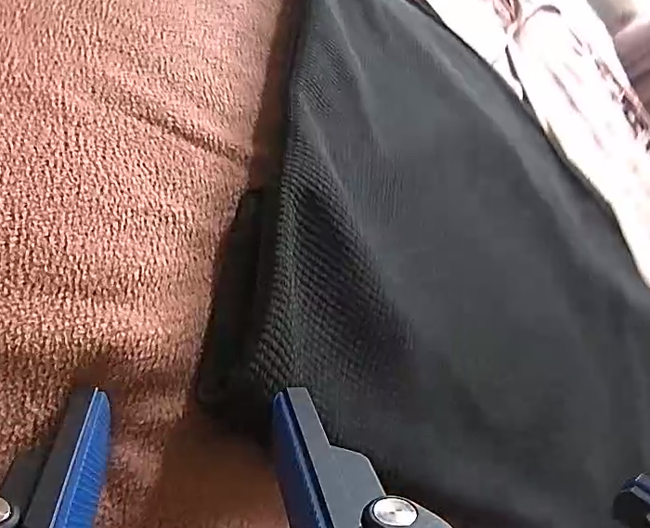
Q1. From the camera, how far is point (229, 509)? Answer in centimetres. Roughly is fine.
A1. The z-distance from the camera to point (229, 509) is 12 cm.

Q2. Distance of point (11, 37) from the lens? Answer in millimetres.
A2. Along the camera's viewing axis, point (11, 37) is 128 mm out.

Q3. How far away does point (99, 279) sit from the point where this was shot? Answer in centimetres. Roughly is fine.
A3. The estimated depth of point (99, 279) from the camera is 12 cm.

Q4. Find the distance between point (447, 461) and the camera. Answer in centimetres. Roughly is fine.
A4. From the lens, point (447, 461) is about 18 cm away.

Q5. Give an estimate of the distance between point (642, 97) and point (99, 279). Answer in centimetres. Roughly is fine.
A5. Taking depth into account, point (642, 97) and point (99, 279) are 207 cm apart.

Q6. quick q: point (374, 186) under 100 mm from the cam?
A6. no

